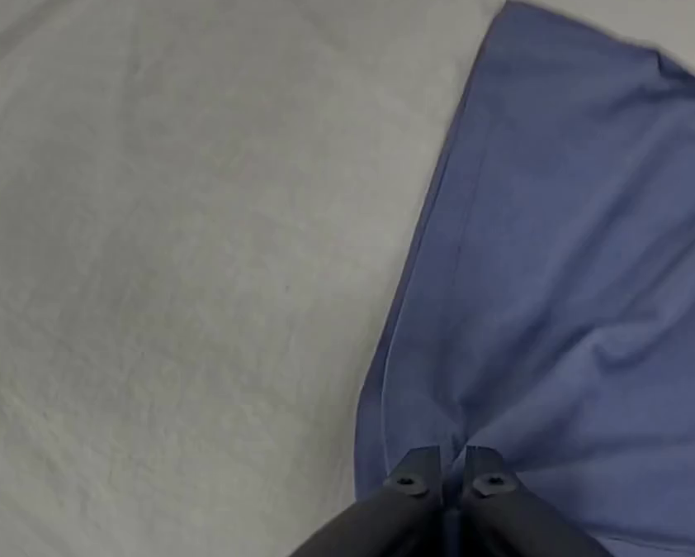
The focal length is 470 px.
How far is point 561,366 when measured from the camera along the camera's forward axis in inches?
7.60

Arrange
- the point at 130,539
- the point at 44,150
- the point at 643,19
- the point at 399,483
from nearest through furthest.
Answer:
1. the point at 399,483
2. the point at 130,539
3. the point at 44,150
4. the point at 643,19

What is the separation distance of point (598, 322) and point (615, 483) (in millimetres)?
79

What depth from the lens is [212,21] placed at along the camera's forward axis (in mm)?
363

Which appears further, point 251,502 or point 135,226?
point 135,226

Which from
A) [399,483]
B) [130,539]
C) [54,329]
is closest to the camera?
[399,483]

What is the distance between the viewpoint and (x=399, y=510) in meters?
0.084

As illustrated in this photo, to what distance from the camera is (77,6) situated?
1.322 feet

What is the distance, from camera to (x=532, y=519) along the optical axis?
0.243 ft

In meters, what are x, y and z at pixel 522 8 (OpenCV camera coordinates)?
(0.157, -0.258, 0.373)

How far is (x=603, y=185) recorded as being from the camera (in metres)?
0.250

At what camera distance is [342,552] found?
72mm

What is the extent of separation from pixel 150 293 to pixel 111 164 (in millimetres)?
105

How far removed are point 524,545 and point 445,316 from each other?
0.146 metres

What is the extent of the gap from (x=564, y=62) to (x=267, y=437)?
0.343 metres

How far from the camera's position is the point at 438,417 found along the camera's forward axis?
0.183 meters

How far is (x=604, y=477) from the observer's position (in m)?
0.167

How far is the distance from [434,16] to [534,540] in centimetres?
40.8

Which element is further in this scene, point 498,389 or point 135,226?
point 135,226

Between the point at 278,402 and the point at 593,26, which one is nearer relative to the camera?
the point at 278,402

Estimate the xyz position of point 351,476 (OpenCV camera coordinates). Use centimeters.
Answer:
(-0.1, 7.8, 17.5)

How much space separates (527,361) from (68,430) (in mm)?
209

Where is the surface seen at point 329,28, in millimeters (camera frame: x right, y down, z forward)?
(-22, -204, 353)
